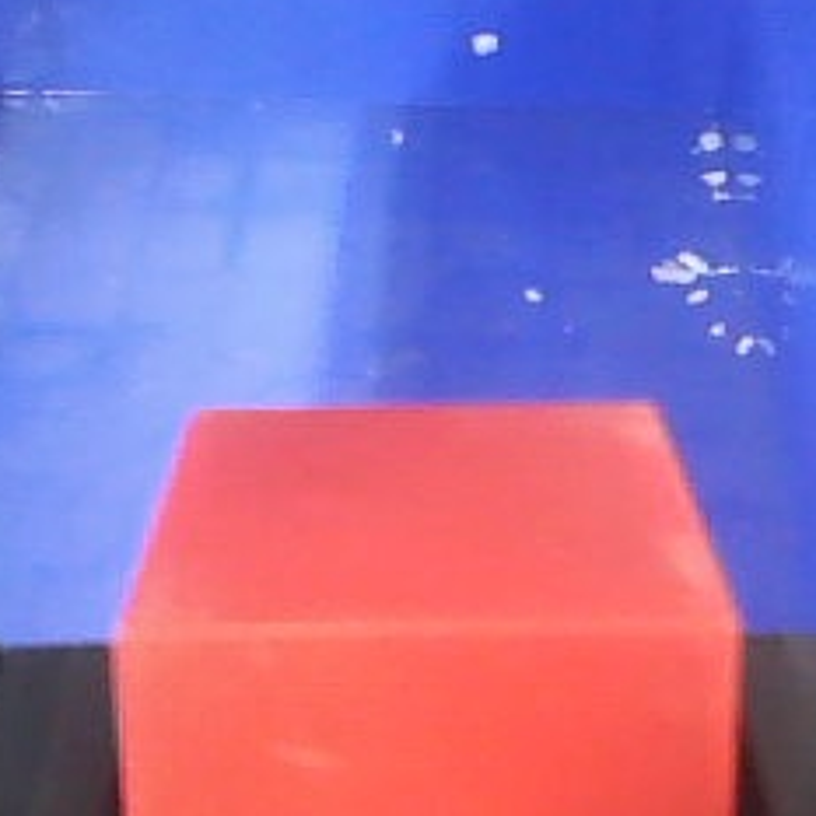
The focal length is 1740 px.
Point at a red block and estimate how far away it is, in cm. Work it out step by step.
Location: (429, 660)
Endpoints: (124, 770), (733, 770)
Size in the image = 733 - 124 = 609 px
Actual size ~ 3.5 cm
Distance from the camera = focal length * actual size / size in the image = 1740 * 3.5 / 609 = 10.0 cm
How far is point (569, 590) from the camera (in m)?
0.10
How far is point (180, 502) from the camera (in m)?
0.11
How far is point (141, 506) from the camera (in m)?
0.45
